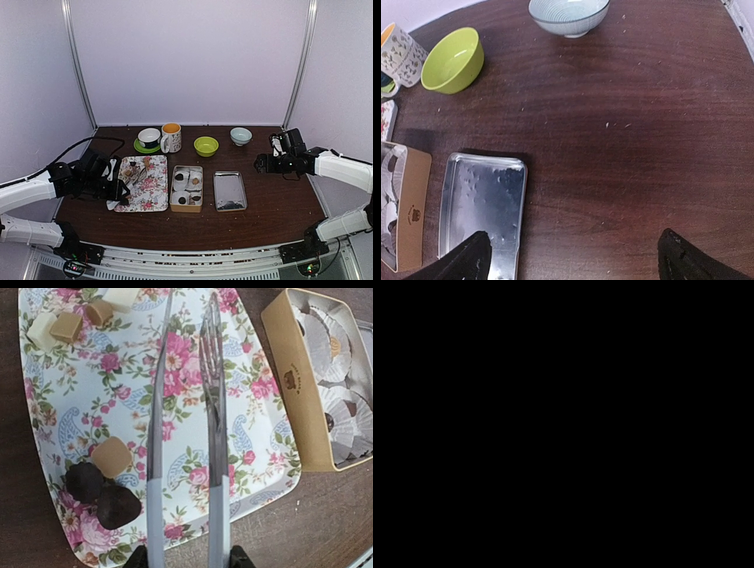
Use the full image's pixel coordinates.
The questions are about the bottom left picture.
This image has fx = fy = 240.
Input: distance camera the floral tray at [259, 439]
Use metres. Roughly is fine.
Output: 0.22 m
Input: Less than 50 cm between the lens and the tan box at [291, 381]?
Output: yes
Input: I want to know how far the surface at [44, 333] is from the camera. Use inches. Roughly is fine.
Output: 6 in
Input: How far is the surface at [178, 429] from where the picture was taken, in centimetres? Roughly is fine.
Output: 20 cm
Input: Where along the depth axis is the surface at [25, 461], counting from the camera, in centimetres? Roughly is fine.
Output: 17 cm
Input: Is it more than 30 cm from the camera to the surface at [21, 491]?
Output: no
